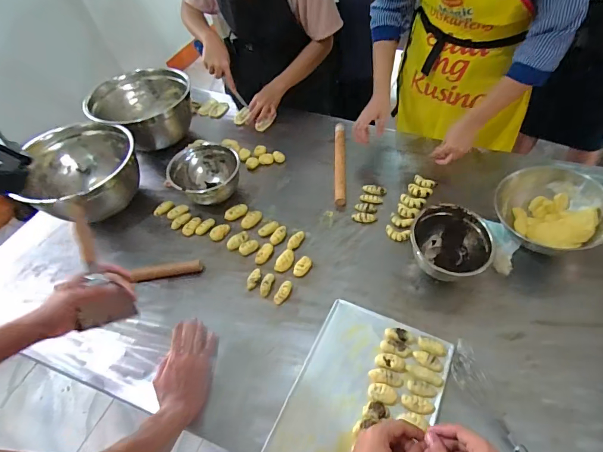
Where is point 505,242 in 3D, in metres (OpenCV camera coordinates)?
(0.475, 0.039, 0.828)

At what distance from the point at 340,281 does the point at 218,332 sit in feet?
0.904

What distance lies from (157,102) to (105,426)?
3.939 feet

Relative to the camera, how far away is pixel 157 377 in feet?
2.386

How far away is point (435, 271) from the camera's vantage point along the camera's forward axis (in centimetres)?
76.7

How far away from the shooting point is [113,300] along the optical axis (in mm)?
669

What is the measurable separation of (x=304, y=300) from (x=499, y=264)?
0.440 m

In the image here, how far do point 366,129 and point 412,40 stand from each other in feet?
1.012

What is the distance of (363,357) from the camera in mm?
711

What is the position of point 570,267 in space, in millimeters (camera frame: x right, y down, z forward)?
(629, 97, 811)

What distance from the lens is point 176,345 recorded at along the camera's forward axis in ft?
2.521

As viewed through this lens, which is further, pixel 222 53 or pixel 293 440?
pixel 222 53

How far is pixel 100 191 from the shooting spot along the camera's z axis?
3.058 ft

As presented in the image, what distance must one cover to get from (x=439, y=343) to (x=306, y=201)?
19.58 inches

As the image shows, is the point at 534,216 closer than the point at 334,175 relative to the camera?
Yes

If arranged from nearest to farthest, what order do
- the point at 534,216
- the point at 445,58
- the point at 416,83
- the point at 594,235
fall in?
1. the point at 594,235
2. the point at 534,216
3. the point at 445,58
4. the point at 416,83

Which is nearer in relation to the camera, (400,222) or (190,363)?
(190,363)

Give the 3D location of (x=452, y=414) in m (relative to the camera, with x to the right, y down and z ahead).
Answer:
(0.270, 0.338, 0.644)

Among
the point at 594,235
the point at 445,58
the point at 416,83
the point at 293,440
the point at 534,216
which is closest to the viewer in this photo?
the point at 293,440

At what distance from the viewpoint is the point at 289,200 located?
1020 mm

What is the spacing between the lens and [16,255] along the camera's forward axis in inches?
39.33

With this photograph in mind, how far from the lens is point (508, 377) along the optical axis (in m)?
0.660

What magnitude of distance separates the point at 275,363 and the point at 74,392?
47.16 inches
